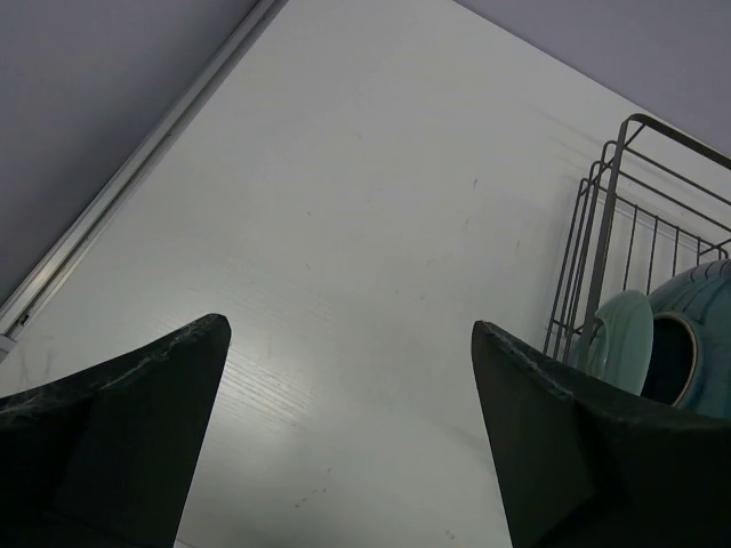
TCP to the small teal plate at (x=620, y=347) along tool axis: 93 mm
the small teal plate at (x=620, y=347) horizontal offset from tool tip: 198 mm to the right
